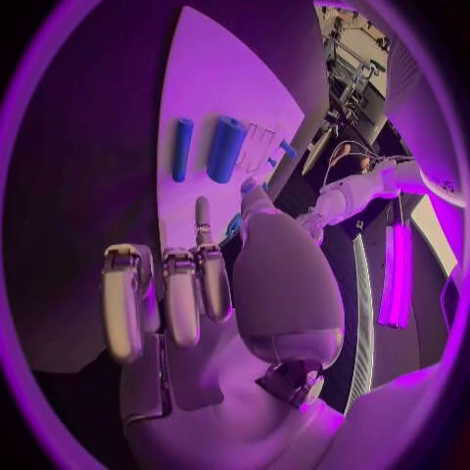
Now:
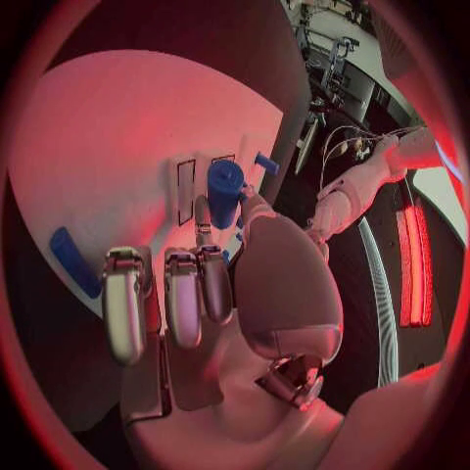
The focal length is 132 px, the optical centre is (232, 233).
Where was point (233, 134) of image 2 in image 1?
[273, 118]
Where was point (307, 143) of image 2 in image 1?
[318, 148]
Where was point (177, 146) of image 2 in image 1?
[248, 110]
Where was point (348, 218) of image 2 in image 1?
[342, 214]
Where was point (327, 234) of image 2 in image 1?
[324, 221]
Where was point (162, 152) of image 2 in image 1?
[241, 109]
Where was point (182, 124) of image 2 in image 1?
[254, 99]
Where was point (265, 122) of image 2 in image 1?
[292, 117]
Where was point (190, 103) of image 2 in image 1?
[261, 89]
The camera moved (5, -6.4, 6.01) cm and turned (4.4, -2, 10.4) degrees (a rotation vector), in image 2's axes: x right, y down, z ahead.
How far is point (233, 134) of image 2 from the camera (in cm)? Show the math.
Same point in image 1: (273, 118)
Lens distortion: too large to triangulate
Depth by eye ~ 15.0 cm
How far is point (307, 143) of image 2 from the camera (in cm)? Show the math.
Same point in image 1: (318, 148)
Lens distortion: too large to triangulate
Depth by eye ~ 132.8 cm
